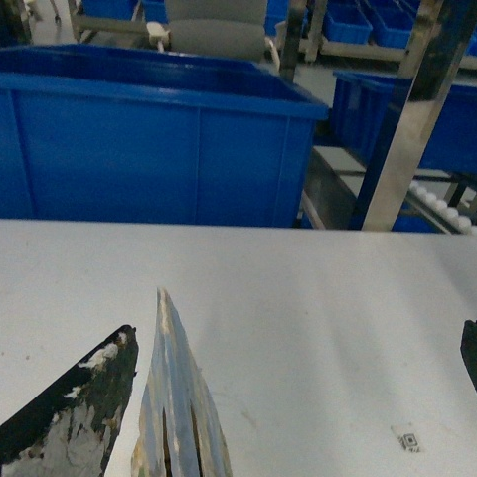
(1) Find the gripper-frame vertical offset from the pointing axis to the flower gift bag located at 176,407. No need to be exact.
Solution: down 5 centimetres
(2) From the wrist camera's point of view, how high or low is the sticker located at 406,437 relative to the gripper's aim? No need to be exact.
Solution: down 19 centimetres
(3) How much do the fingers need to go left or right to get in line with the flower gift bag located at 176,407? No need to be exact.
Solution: left 4 centimetres
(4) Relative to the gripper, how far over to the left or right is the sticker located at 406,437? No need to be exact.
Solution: right 9 centimetres
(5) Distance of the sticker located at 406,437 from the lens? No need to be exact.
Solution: about 28 centimetres
